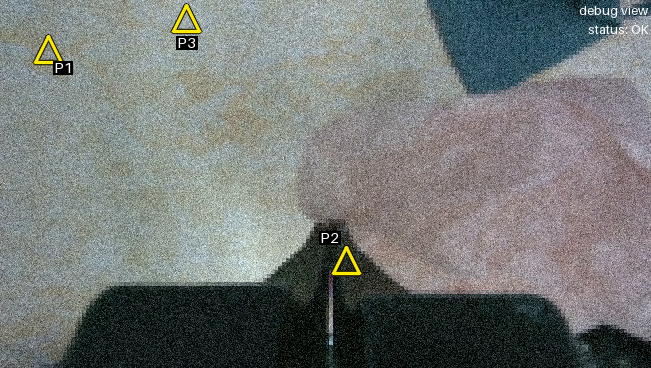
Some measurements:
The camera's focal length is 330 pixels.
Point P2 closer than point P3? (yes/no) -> Yes
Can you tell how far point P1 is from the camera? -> 25.2 centimeters
